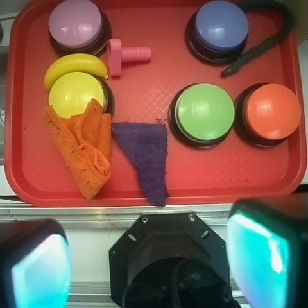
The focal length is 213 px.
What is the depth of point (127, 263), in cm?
25.5
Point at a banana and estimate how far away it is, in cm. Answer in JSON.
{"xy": [74, 66], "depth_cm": 26.4}
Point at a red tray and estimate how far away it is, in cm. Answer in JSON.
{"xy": [238, 180], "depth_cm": 29.2}
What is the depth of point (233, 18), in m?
0.261
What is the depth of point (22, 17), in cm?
28.4
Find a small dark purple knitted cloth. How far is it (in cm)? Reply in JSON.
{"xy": [145, 154], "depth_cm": 27.4}
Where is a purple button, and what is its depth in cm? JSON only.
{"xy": [217, 26], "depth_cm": 26.1}
